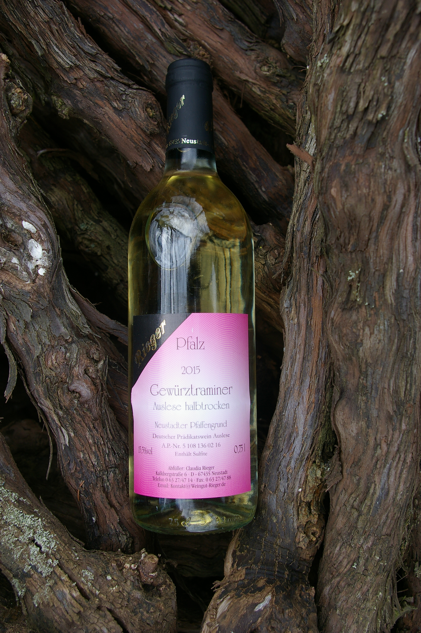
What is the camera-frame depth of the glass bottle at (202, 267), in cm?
38.8
